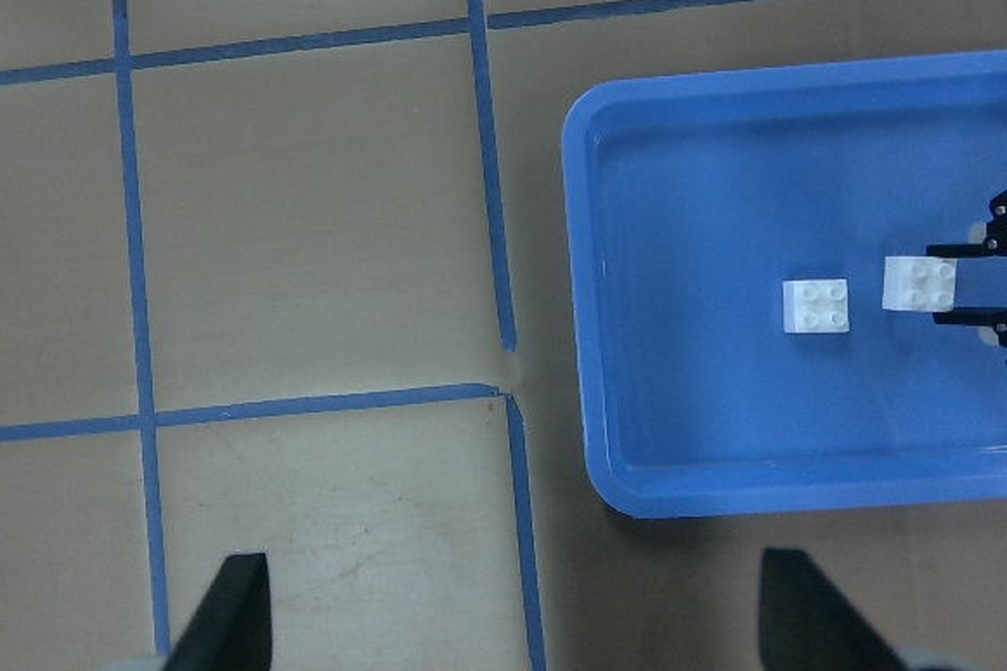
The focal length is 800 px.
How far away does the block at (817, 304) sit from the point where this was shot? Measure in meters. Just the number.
0.488
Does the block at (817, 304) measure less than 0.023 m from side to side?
No.
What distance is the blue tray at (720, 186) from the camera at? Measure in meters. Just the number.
0.514
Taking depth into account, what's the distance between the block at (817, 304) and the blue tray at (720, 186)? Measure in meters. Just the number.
0.094
